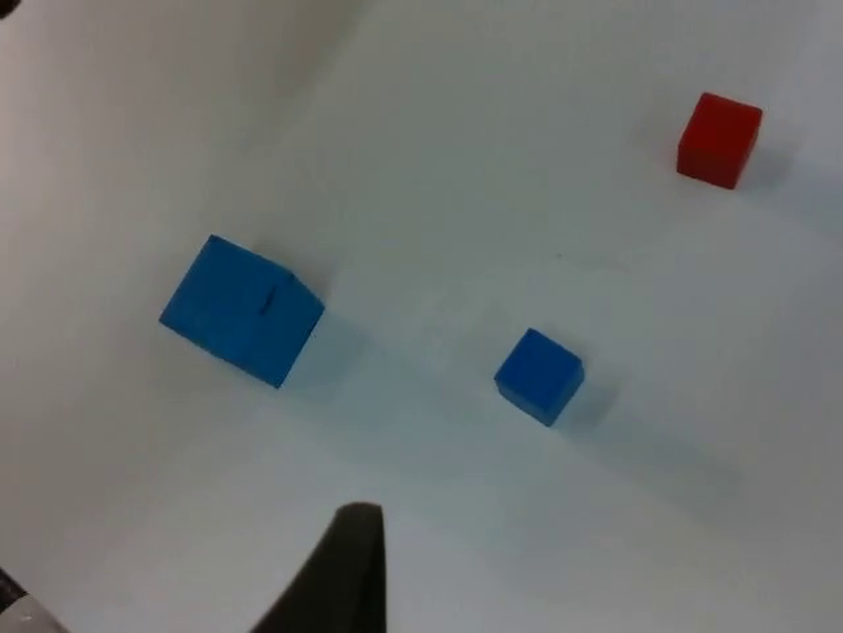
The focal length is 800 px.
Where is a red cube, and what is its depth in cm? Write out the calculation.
Location: (718, 137)
Endpoints: (684, 129), (751, 151)
Size in pixels = √((751 − 684)² + (151 − 129)²) = 71 px
Actual size ≈ 3.2 cm
Depth = focal length × actual size ÷ size in pixels = 800 × 3.2 ÷ 71 = 36.1 cm
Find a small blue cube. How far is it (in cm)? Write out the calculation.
Location: (539, 375)
Endpoints: (510, 355), (571, 398)
Size in pixels = √((571 − 510)² + (398 − 355)²) = 75 px
Actual size ≈ 3.5 cm
Depth = focal length × actual size ÷ size in pixels = 800 × 3.5 ÷ 75 = 37.3 cm
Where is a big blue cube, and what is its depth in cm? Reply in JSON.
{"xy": [244, 309], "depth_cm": 36.9}
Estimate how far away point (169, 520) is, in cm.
40.0
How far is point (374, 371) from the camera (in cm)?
40.3
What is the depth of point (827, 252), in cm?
37.6
